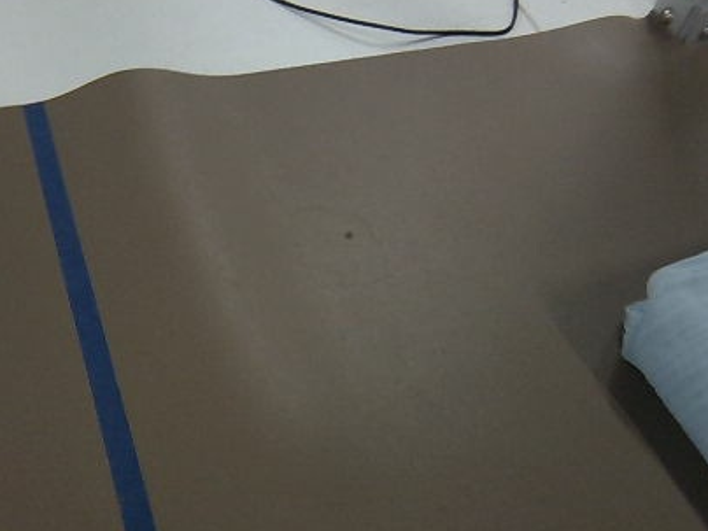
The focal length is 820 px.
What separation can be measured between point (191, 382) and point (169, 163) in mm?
117

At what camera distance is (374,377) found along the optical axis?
32.5 centimetres

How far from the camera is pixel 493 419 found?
0.322 metres

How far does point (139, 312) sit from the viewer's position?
0.324 m

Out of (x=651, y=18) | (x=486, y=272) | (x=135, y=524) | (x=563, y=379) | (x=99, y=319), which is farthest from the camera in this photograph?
(x=651, y=18)

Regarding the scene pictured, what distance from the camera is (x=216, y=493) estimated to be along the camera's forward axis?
0.283 m

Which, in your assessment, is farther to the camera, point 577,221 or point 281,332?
point 577,221

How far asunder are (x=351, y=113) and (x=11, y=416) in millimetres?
225

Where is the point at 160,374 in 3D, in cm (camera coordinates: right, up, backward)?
(-7.5, -4.2, -30.9)

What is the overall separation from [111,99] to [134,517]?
209 mm

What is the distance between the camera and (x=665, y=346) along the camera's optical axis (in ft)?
1.135

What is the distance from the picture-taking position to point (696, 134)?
458 mm

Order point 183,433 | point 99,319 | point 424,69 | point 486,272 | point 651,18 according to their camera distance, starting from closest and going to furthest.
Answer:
point 183,433
point 99,319
point 486,272
point 424,69
point 651,18

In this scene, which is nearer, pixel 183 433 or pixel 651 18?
pixel 183 433

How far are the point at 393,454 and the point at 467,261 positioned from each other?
0.106 meters

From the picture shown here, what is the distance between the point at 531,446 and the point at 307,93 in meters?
0.213

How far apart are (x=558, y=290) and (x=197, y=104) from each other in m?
0.194

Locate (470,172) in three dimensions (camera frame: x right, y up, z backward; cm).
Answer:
(5.7, 4.5, -40.9)

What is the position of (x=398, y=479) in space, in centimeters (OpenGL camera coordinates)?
(1.7, -7.9, -29.9)

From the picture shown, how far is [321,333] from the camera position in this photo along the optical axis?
334 millimetres

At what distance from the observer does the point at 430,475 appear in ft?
0.989

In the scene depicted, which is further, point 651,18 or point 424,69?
point 651,18

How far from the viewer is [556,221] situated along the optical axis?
0.398 metres
